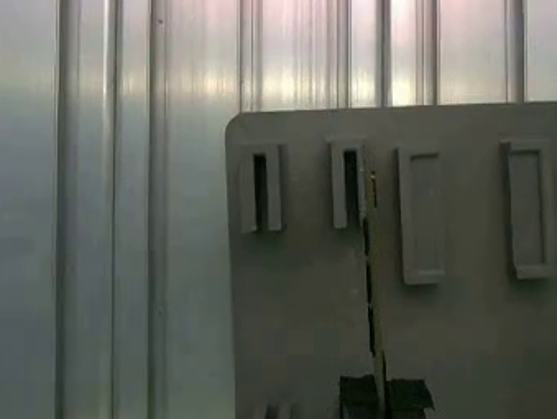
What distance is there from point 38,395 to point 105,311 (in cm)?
4.6

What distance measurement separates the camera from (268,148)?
0.847 ft

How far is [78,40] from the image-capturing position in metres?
0.295

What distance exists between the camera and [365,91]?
0.285 metres

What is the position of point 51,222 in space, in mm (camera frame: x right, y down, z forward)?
(-98, 5, 295)

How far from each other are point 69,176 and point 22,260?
4.1 centimetres

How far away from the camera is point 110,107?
29.4 centimetres

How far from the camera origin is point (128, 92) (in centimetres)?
29.2

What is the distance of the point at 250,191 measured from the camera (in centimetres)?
26.2

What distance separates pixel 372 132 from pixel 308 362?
102mm

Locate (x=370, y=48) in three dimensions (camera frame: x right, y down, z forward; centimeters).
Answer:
(4.1, -7.2, 28.5)

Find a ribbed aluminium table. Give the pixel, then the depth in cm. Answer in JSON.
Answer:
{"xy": [28, 161], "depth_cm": 29.5}

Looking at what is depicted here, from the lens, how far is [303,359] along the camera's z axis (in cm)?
28.5

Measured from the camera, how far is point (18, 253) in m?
0.296
